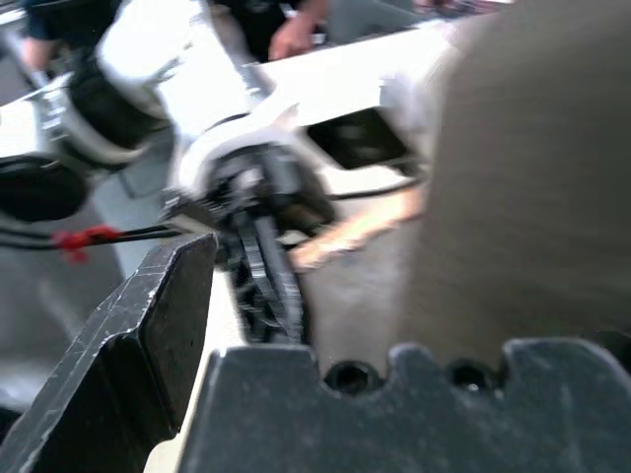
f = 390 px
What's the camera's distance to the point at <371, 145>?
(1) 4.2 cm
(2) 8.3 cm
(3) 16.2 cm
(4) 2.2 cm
(3)
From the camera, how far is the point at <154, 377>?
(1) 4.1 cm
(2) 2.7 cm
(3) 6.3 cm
(3)
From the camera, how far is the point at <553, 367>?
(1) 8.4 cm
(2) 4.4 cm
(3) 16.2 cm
(2)
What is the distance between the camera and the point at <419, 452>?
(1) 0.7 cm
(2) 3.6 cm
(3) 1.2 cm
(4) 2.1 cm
(2)
